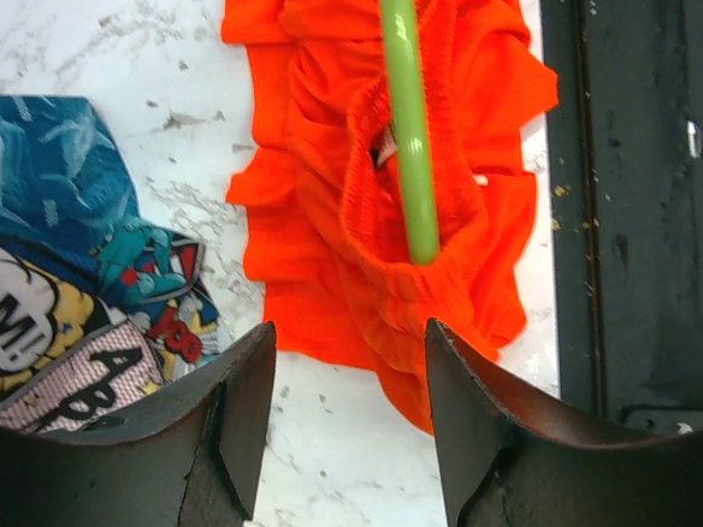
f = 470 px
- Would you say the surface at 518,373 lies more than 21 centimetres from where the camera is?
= Yes.
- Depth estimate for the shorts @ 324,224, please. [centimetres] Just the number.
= 32.4
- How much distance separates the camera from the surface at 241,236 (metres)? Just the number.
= 0.409
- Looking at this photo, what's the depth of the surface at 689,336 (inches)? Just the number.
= 12.3
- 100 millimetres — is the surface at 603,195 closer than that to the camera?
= No.
